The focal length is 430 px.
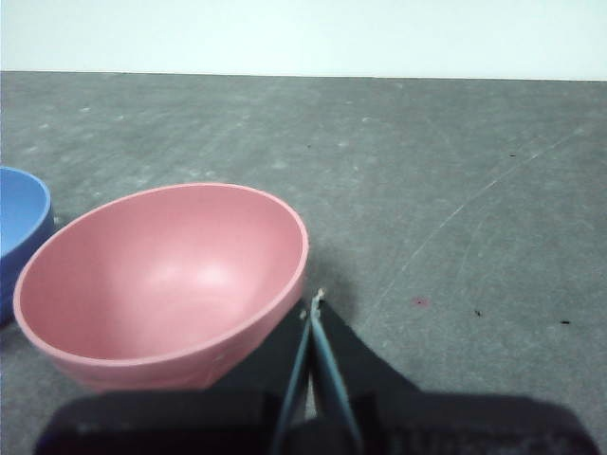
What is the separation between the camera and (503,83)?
0.672 meters

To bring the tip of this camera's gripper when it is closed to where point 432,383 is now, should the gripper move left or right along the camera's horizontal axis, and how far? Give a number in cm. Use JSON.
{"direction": "right", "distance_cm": 6.9}

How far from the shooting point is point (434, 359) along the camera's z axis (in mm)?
255

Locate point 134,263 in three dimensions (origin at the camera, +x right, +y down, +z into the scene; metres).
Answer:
(-0.118, 0.025, 0.286)

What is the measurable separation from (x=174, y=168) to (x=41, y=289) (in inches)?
10.57

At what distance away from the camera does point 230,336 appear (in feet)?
0.585

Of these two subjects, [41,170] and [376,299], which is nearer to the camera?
[376,299]

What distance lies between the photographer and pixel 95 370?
168mm

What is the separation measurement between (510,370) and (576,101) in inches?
19.67

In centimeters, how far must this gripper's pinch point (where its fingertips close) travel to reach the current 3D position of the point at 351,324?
15.3

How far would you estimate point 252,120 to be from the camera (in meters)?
0.585

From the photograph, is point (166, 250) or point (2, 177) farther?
point (2, 177)

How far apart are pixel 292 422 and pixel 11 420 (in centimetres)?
22.2

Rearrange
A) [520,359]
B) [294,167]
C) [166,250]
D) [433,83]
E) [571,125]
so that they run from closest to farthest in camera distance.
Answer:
[520,359]
[166,250]
[294,167]
[571,125]
[433,83]

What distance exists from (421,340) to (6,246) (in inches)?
12.50

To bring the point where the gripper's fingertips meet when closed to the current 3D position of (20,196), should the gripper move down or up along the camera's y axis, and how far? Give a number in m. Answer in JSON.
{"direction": "up", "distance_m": 0.048}

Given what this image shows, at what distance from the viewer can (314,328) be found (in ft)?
0.357

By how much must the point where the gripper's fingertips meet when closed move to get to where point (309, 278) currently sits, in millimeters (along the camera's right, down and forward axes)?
(-1, 13, 186)

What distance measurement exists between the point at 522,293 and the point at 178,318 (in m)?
0.233

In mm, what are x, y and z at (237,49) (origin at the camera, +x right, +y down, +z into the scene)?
(-129, -310, 754)

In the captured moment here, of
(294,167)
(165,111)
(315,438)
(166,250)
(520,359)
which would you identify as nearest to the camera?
(315,438)

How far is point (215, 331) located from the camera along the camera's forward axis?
274mm

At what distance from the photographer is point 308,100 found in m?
0.644

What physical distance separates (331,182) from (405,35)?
0.391 meters

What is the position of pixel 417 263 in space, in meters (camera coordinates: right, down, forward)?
(0.081, 0.029, 0.326)

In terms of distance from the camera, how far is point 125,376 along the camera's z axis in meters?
0.169
